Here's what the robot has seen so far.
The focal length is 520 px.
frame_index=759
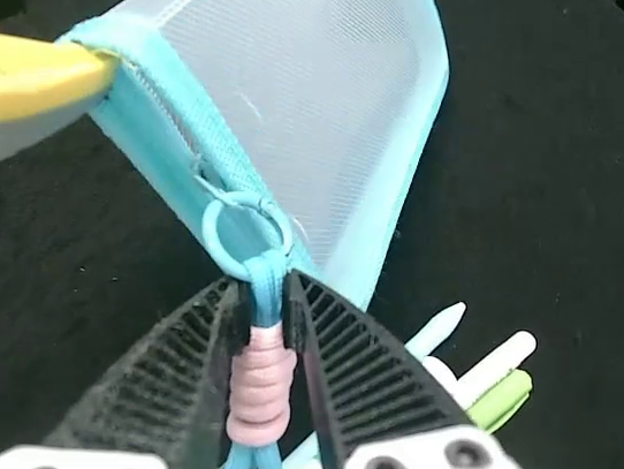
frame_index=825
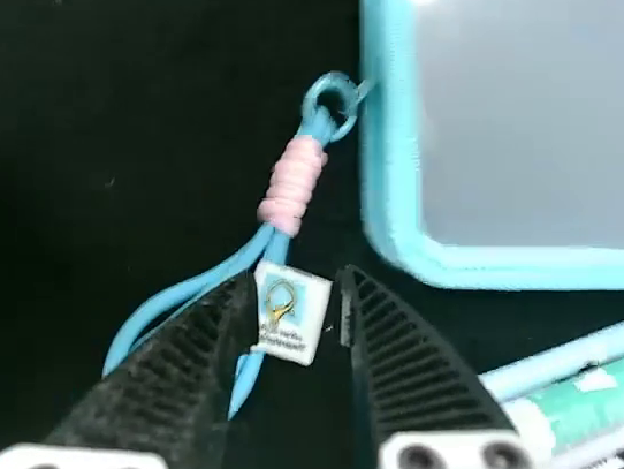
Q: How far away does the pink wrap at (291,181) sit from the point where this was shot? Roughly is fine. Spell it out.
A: Twenty centimetres
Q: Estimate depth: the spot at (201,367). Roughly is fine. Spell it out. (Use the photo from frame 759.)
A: Ten centimetres
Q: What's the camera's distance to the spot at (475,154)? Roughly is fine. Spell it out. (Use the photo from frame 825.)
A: Twenty-two centimetres
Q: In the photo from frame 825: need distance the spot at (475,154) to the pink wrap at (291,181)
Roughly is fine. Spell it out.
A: Eight centimetres
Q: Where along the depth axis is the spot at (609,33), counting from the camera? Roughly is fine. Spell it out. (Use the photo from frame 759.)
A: Thirty-six centimetres
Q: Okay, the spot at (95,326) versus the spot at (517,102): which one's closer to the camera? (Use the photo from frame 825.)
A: The spot at (95,326)
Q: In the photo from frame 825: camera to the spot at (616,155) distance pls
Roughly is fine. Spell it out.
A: Twenty-two centimetres
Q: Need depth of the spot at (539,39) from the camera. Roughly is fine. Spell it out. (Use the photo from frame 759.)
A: Thirty-four centimetres
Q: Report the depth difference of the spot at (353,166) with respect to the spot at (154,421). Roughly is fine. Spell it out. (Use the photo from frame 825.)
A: Thirteen centimetres
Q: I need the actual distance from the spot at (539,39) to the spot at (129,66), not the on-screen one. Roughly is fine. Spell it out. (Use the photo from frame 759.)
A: Thirty centimetres
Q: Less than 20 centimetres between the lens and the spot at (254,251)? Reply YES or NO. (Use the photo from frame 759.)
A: YES
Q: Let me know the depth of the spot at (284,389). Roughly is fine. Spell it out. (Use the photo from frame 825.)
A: Twenty centimetres
